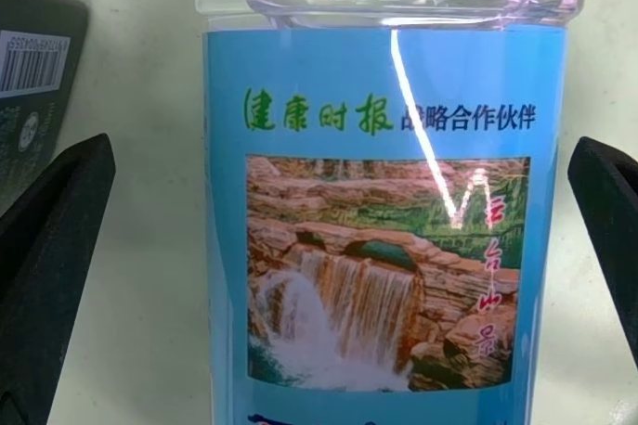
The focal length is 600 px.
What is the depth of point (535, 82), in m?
0.08
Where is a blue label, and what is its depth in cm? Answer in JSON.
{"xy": [383, 127], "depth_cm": 8.0}
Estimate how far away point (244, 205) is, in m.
0.09
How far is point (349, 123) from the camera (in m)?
0.08
